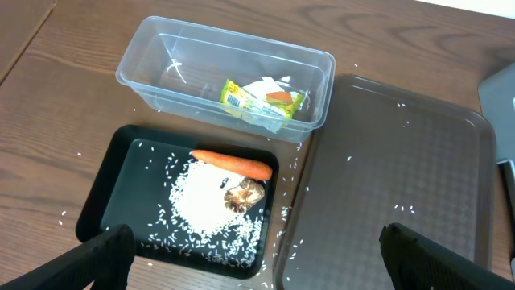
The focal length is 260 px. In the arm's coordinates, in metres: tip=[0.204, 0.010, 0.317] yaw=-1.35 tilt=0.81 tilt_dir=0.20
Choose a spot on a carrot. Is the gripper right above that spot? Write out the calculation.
Carrot: at (234, 164)
Going straight down, the gripper lands at: (252, 240)
Error right in the image: about -0.031 m
Error up in the image: about 0.114 m
Image right, in the arm's axes = (cos(yaw), sin(yaw)) = (cos(-1.35), sin(-1.35)) = (0.219, -0.976)
Image up, in the arm's axes = (-sin(yaw), cos(yaw)) = (0.976, 0.219)
Move = error right * image right + error up * image up = -0.031 * (0.219, -0.976) + 0.114 * (0.976, 0.219) = (0.104, 0.055) m
New position = tip + move = (0.204, 0.010) + (0.104, 0.055) = (0.308, 0.065) m
Distance to move = sqrt(0.104^2 + 0.055^2) = 0.118 m
Lined up (within 0.02 m)? 0.118 >= 0.02, so no
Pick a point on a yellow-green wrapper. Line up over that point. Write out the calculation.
Yellow-green wrapper: at (242, 97)
Going straight down, the gripper lands at: (252, 240)
Error right in the image: about -0.021 m
Error up in the image: about 0.223 m
Image right, in the arm's axes = (cos(yaw), sin(yaw)) = (cos(-1.35), sin(-1.35)) = (0.219, -0.976)
Image up, in the arm's axes = (-sin(yaw), cos(yaw)) = (0.976, 0.219)
Move = error right * image right + error up * image up = -0.021 * (0.219, -0.976) + 0.223 * (0.976, 0.219) = (0.213, 0.069) m
New position = tip + move = (0.204, 0.010) + (0.213, 0.069) = (0.417, 0.079) m
Distance to move = sqrt(0.213^2 + 0.069^2) = 0.224 m
Lined up before moving (within 0.02 m)? 0.224 >= 0.02, so no
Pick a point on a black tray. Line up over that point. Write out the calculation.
Black tray: at (109, 189)
Going straight down, the gripper lands at: (252, 240)
Error right in the image: about -0.231 m
Error up in the image: about 0.072 m
Image right, in the arm's axes = (cos(yaw), sin(yaw)) = (cos(-1.35), sin(-1.35)) = (0.219, -0.976)
Image up, in the arm's axes = (-sin(yaw), cos(yaw)) = (0.976, 0.219)
Move = error right * image right + error up * image up = -0.231 * (0.219, -0.976) + 0.072 * (0.976, 0.219) = (0.020, 0.241) m
New position = tip + move = (0.204, 0.010) + (0.020, 0.241) = (0.224, 0.251) m
Distance to move = sqrt(0.020^2 + 0.241^2) = 0.242 m
Lined up before moving (within 0.02 m)? 0.242 >= 0.02, so no
